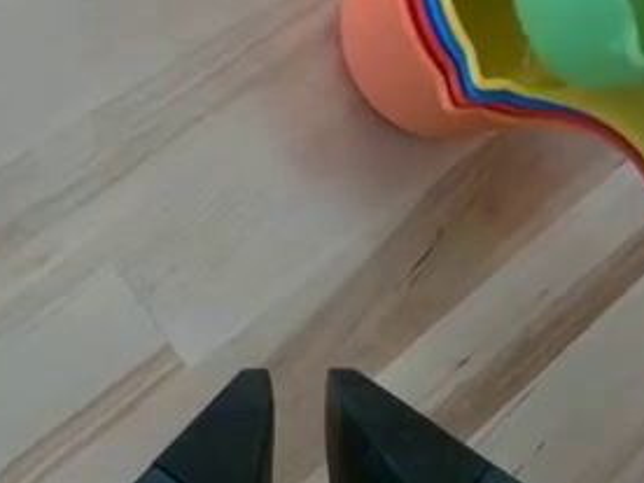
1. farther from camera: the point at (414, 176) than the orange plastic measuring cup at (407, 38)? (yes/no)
Yes
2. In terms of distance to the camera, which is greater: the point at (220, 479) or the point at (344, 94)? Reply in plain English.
From the camera's viewpoint, the farther of the point at (220, 479) and the point at (344, 94) is the point at (344, 94).
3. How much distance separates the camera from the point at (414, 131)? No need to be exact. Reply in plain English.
The point at (414, 131) sits 29 cm from the camera.
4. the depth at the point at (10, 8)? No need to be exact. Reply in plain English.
The point at (10, 8) lies at roughly 23 cm from the camera.
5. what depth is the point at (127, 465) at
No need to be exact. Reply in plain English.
The range from the camera to the point at (127, 465) is 24 cm.
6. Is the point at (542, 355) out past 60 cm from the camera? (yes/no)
No
